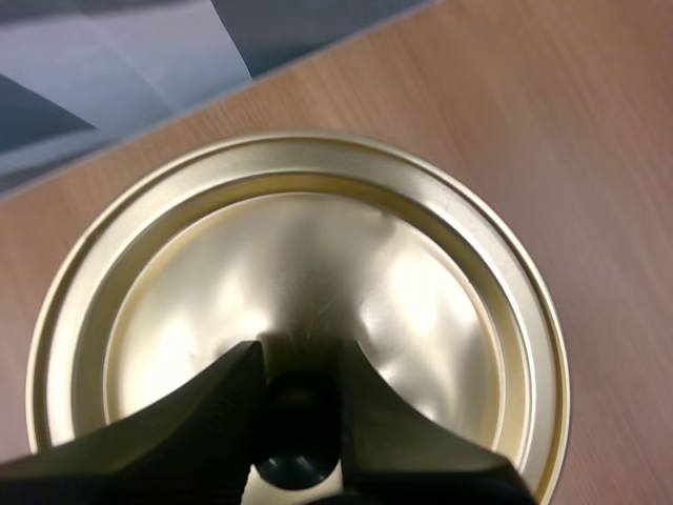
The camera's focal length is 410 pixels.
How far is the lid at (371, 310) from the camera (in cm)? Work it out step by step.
True span: about 17.3 cm
Edges: (56, 278), (558, 330)
Span in the image = sqrt((558 - 56)^2 + (330 - 278)^2) = 505 px
Depth = focal length * true span / span in the image = 410 * 17.3 / 505 = 14.0 cm
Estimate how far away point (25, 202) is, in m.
0.309
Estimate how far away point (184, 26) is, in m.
0.259
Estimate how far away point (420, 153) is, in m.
0.300
